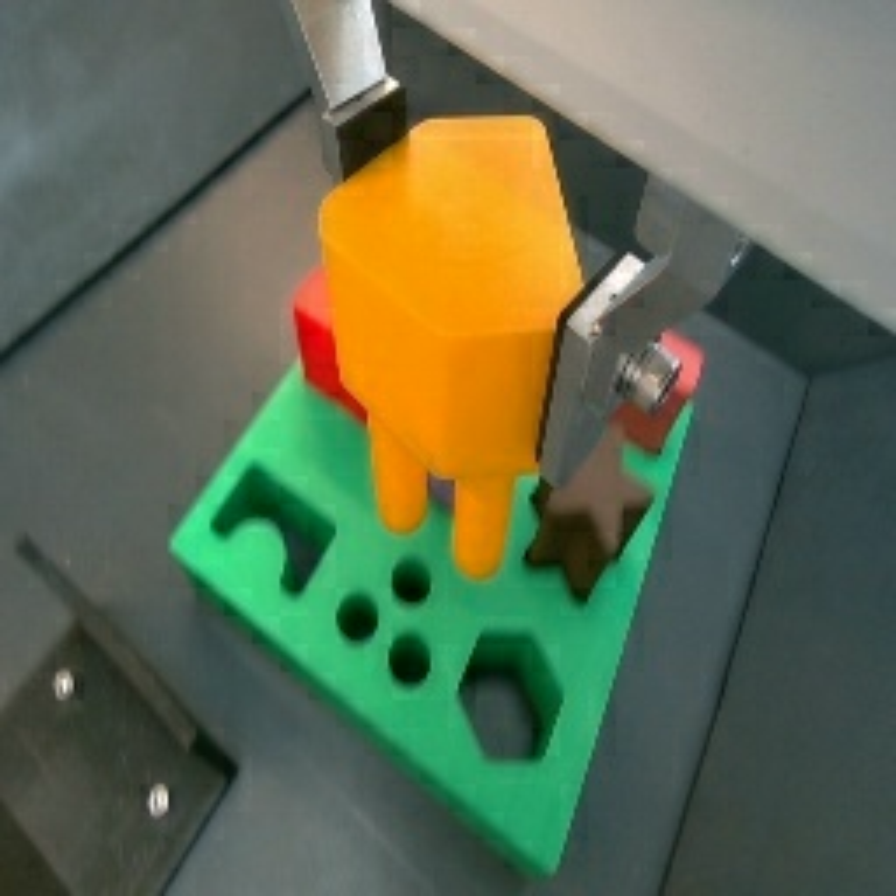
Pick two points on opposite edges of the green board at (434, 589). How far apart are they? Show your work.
Real size ≈ 23.9 cm
Edge pixels: (187, 516), (620, 645)
Size in pixels = √((620 − 187)² + (645 − 516)²) = 452 px
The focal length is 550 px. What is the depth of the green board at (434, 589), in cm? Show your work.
Depth = focal length × real size ÷ size in pixels = 550 × 23.9 ÷ 452 = 29.1 cm
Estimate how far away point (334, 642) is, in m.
0.277
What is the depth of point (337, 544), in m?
0.299
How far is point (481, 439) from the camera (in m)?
0.134
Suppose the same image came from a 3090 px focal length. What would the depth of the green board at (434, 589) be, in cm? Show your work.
Depth = focal length × real size ÷ size in pixels = 3090 × 23.9 ÷ 452 = 163.4 cm
